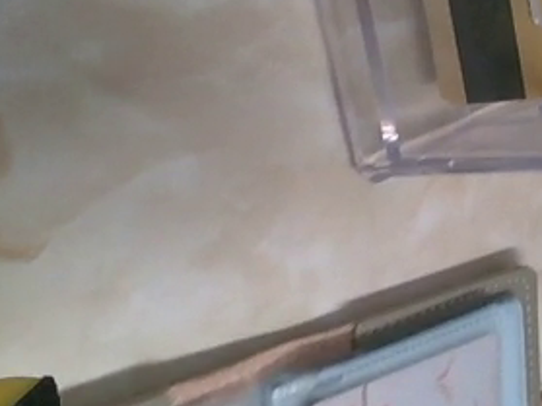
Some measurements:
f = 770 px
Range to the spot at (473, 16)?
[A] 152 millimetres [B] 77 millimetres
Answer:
[A] 152 millimetres
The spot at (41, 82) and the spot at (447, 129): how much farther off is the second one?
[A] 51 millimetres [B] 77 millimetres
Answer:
[A] 51 millimetres
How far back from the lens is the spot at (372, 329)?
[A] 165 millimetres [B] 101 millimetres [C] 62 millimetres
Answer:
[A] 165 millimetres
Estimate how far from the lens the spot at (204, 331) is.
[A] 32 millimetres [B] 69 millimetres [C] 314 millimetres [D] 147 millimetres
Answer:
[D] 147 millimetres
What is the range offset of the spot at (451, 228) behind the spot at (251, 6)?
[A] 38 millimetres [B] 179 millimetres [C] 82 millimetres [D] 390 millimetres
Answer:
[A] 38 millimetres
